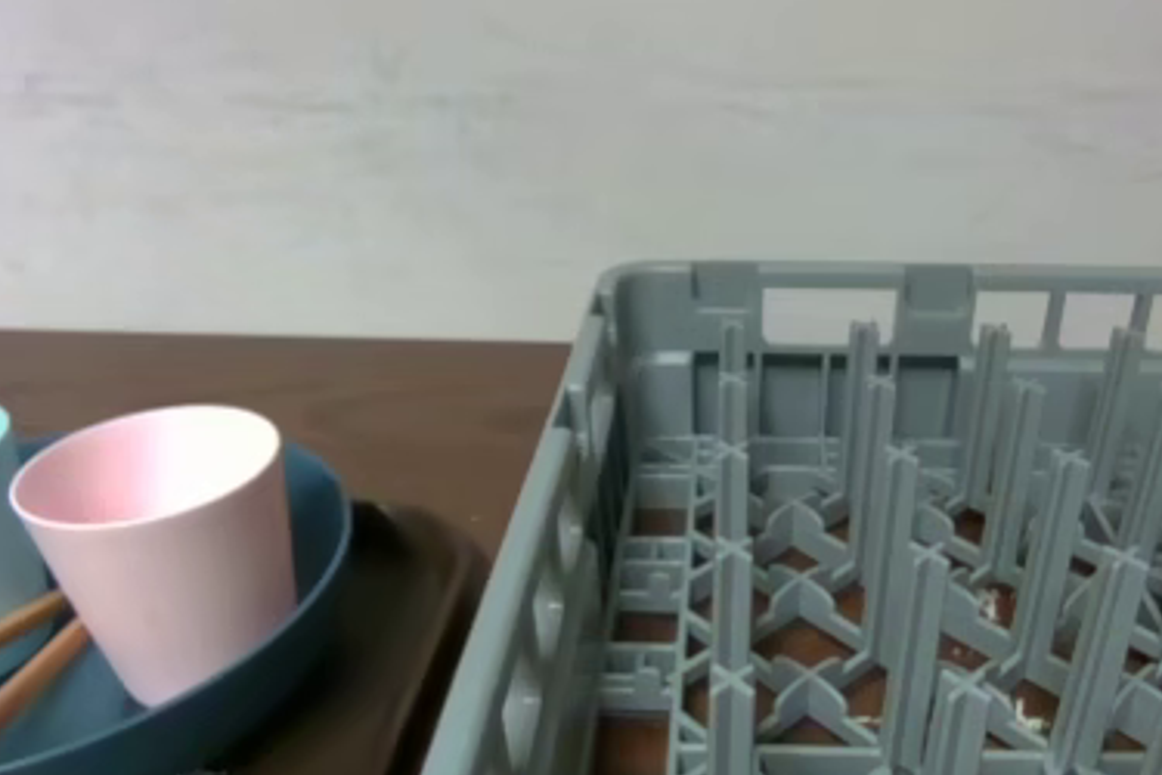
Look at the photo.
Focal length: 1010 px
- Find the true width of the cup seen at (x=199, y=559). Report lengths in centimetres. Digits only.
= 6.9
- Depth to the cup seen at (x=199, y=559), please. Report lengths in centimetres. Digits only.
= 29.4
